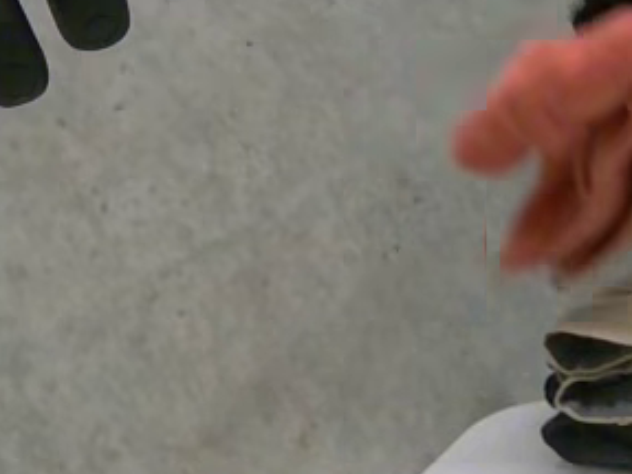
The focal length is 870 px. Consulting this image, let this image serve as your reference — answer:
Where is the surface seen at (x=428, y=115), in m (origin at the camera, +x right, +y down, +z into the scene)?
(0.135, -0.144, 1.043)

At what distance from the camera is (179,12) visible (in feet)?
2.740

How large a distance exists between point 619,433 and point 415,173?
17.80 inches

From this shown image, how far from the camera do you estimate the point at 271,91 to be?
88.5cm

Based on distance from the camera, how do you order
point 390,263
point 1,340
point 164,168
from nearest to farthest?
point 1,340, point 164,168, point 390,263

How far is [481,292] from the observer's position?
101.5 centimetres

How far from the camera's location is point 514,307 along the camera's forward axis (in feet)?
3.441

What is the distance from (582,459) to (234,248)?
35.4 centimetres

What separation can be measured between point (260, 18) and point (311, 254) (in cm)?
25.1

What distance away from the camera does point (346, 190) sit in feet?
2.998

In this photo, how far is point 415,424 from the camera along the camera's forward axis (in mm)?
881

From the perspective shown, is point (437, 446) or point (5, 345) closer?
point (5, 345)

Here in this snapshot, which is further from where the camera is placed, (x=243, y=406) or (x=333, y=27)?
(x=333, y=27)

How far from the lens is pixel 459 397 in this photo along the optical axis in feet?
3.072

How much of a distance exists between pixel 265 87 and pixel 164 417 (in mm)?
355

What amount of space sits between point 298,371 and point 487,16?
0.631 meters

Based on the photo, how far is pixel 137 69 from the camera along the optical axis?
2.576 feet

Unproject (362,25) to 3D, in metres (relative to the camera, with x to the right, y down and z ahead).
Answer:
(0.054, -0.242, 1.008)

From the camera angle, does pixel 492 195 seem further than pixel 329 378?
Yes

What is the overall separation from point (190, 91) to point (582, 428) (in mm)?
458

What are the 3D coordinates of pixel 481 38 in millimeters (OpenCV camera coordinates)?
(221, -264, 1166)

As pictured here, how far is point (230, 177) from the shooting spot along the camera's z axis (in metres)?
0.816

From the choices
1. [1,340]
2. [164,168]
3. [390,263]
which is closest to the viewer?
[1,340]
